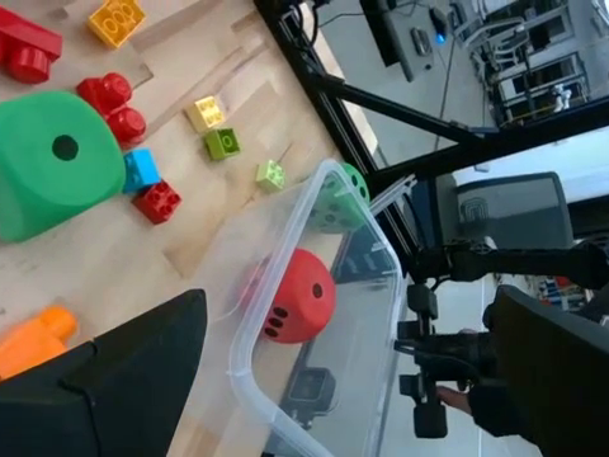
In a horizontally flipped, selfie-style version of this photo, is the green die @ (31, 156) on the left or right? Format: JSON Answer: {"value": "right"}
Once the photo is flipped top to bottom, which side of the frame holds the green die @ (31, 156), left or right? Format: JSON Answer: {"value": "left"}
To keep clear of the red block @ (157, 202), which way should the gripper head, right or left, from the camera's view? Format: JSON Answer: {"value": "right"}
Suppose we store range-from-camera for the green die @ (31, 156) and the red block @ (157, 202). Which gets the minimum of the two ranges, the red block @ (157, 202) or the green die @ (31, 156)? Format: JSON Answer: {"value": "the green die"}
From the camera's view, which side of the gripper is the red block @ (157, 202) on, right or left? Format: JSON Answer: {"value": "left"}
